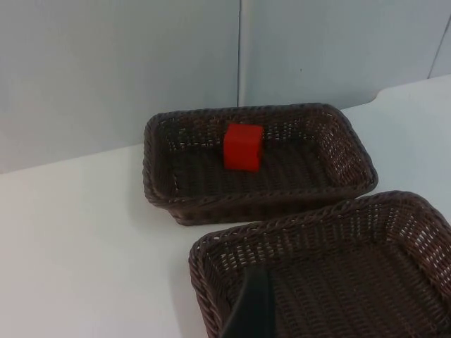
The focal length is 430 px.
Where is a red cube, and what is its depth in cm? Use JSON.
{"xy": [243, 139], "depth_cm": 59.4}
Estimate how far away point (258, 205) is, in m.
0.53
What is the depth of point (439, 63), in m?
0.82
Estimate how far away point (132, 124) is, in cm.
66.0
